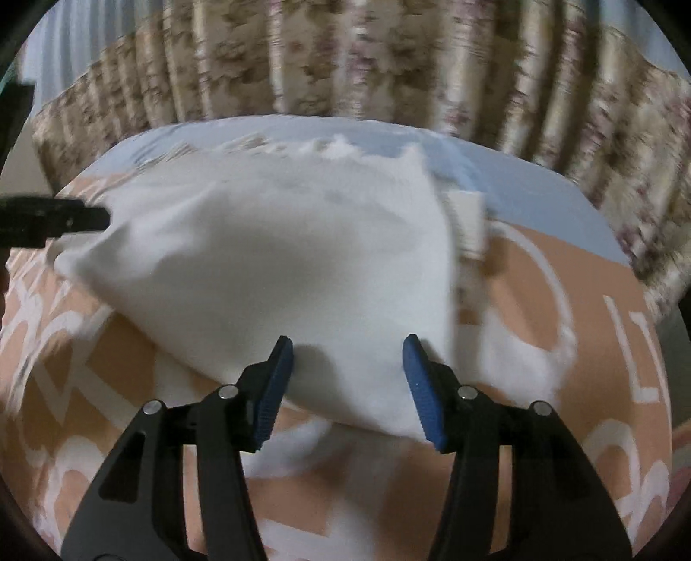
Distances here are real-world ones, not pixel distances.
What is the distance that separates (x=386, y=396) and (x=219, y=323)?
0.306ft

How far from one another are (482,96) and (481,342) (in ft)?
1.727

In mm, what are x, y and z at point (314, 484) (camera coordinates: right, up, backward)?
(-13, -89, -88)

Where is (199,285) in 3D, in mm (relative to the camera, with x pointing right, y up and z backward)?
(-89, -6, -145)

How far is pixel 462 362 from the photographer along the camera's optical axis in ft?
0.420

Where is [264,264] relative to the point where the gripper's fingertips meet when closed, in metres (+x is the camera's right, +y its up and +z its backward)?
(-0.050, 0.044, -0.028)

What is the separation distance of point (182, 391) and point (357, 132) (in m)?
0.381

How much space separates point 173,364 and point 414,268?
0.487 feet

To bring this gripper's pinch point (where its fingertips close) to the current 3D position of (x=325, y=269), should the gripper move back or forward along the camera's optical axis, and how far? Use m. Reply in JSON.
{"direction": "forward", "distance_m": 0.026}

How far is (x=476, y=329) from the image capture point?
0.142 meters

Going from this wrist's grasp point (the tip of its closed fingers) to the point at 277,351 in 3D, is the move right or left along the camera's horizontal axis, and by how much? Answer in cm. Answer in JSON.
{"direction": "left", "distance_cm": 2.9}

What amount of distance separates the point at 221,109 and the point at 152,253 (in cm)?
64.3

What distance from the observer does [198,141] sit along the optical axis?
14.10 inches

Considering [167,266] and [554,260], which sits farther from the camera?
[554,260]

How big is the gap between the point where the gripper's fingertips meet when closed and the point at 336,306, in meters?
0.025

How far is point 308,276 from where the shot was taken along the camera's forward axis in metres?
0.152

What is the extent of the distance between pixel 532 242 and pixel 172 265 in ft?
0.959

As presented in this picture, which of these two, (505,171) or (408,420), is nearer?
(408,420)

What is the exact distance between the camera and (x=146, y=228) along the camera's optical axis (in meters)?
0.175

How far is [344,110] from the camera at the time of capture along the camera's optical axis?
0.571 m

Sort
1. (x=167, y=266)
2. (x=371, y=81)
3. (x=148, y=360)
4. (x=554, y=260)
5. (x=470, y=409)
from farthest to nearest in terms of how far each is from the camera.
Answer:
(x=371, y=81)
(x=554, y=260)
(x=167, y=266)
(x=148, y=360)
(x=470, y=409)

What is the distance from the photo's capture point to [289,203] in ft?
0.582

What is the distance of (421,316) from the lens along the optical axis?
0.131m

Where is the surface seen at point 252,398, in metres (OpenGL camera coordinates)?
(-0.029, -0.038, -0.073)

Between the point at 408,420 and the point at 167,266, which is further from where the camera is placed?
the point at 167,266

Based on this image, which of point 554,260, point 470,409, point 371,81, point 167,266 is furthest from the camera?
point 371,81

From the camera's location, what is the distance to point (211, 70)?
0.472 meters
